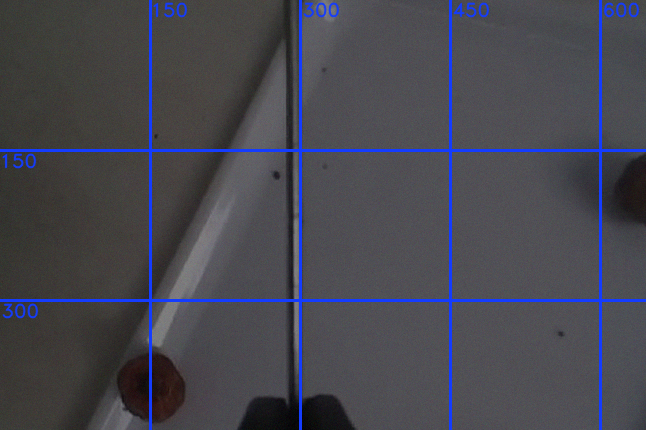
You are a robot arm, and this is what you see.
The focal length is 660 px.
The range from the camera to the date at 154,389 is 25.1 cm.
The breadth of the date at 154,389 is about 2.4 cm.
